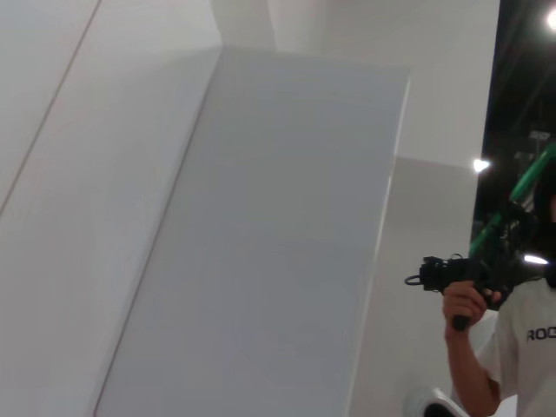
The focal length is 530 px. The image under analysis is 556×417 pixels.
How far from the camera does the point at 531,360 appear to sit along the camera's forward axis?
106.0 cm

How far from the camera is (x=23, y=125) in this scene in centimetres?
58.0

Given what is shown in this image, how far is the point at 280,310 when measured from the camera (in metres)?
0.864

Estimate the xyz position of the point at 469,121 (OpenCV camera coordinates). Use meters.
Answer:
(0.762, -0.346, 2.060)

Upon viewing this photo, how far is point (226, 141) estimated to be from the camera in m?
1.006

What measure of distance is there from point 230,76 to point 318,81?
17.7 cm

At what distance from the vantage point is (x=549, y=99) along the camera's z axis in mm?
3928

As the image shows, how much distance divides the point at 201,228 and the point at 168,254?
0.239ft

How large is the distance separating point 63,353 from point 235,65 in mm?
640

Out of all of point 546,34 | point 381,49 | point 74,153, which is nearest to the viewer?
point 74,153

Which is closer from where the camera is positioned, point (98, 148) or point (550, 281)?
point (98, 148)

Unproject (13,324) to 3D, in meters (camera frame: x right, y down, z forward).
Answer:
(-0.299, 0.132, 0.618)

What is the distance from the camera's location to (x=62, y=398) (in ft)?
2.434

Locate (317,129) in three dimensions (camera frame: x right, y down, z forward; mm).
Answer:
(86, -155, 1001)

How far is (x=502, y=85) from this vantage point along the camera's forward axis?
13.291 ft

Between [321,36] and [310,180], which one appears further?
[321,36]

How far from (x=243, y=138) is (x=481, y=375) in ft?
2.224

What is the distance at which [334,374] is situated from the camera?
2.688 feet

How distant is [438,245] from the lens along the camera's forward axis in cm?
189.7

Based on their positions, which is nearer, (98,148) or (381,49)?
(98,148)

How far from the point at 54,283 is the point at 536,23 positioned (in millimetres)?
3691

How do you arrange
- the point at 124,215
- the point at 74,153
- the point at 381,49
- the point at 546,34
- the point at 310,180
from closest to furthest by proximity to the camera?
the point at 74,153 < the point at 124,215 < the point at 310,180 < the point at 381,49 < the point at 546,34

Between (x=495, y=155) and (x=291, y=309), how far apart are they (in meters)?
4.373
